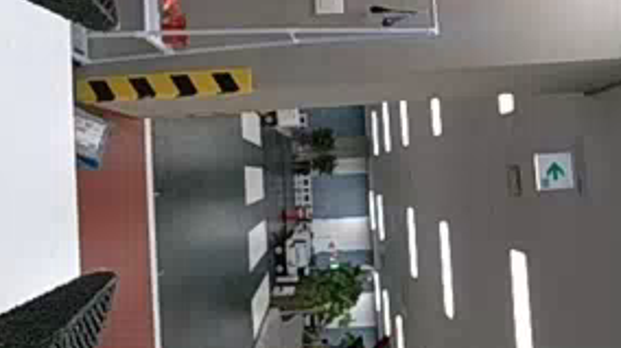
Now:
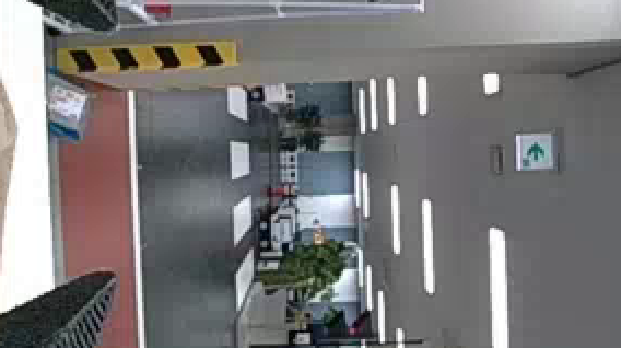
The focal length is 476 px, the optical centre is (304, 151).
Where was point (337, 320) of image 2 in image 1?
[355, 346]
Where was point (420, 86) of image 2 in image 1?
[434, 108]
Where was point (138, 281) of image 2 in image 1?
[155, 308]
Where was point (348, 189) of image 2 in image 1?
[363, 211]
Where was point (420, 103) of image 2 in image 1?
[434, 125]
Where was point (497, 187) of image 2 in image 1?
[516, 207]
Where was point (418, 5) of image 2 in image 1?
[432, 28]
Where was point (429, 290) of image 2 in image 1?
[449, 314]
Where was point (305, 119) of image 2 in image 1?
[317, 142]
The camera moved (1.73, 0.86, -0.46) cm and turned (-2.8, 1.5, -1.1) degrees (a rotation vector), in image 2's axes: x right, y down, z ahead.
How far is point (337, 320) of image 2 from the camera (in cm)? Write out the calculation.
Same point in image 1: (355, 346)
Lens distortion: small
With the camera's turn undone = (355, 346) rotated by (2.8, -1.5, 1.1) degrees = (338, 320)
Disparity in x = 338 − 337 = 1 px, too small to triangulate
Depth by eye ≈ 669.0 cm
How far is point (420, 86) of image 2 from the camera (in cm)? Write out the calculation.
Same point in image 1: (434, 108)
Lens distortion: small
With the camera's turn undone = (434, 108) rotated by (2.8, -1.5, 1.1) degrees = (422, 87)
Disparity in x = 422 − 420 = 2 px, too small to triangulate
Depth by eye ≈ 653.3 cm
